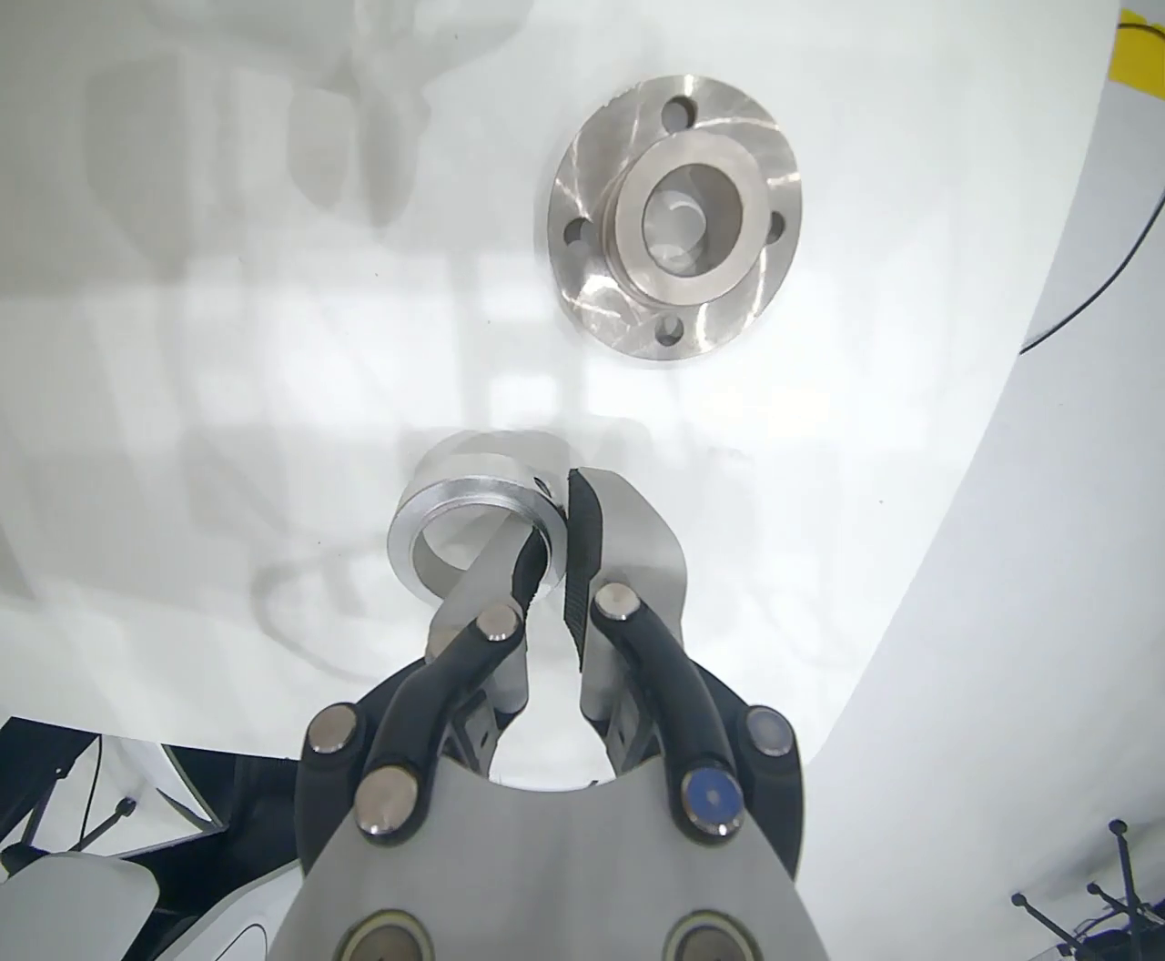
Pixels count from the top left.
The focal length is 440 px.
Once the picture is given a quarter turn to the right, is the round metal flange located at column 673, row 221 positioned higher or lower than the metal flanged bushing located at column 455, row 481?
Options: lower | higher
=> lower
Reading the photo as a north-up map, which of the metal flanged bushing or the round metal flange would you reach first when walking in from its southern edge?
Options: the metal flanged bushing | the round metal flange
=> the metal flanged bushing
